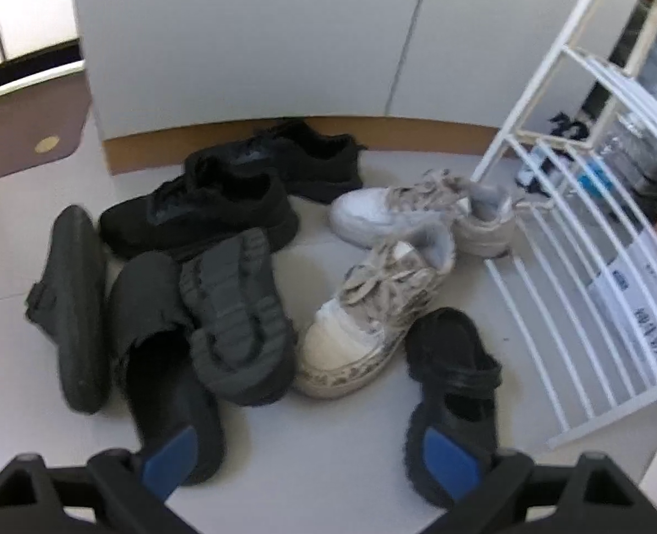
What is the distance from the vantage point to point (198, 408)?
405 millimetres

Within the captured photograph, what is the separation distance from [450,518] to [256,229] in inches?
18.62

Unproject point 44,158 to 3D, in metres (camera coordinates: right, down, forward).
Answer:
(-0.545, -0.233, 0.644)

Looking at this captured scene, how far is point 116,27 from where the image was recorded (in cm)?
44.7

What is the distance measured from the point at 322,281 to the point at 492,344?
26.0 cm

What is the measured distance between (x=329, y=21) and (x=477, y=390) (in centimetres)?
54.9

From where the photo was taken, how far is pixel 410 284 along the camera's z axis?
46.6cm

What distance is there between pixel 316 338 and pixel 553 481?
390 millimetres

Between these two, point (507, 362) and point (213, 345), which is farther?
point (507, 362)

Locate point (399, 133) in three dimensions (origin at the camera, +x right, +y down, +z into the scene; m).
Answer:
(0.136, -0.259, 0.759)

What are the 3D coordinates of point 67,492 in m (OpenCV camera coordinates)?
(-0.058, 0.047, 0.067)

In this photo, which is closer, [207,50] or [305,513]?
[305,513]

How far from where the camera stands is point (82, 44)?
17.51 inches

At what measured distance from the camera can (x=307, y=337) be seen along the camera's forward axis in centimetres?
46.2

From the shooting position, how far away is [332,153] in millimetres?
649

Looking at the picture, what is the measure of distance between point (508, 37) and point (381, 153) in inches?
13.53

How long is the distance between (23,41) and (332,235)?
97.1cm

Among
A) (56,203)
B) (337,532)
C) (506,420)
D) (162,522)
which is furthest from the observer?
(56,203)

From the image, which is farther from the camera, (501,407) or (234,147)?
(234,147)

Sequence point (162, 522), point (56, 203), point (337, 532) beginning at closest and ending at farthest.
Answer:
point (162, 522)
point (337, 532)
point (56, 203)

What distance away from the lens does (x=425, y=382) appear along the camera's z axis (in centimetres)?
46.8

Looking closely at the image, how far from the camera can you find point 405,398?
0.479 metres

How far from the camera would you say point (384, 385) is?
0.484m
